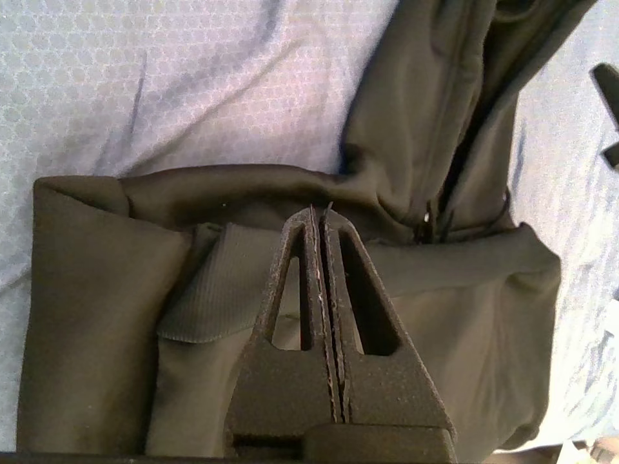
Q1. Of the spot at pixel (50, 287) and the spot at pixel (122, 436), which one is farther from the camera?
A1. the spot at pixel (122, 436)

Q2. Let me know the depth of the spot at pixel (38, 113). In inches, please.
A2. 7.3 inches

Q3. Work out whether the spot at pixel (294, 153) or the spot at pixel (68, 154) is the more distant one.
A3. the spot at pixel (294, 153)

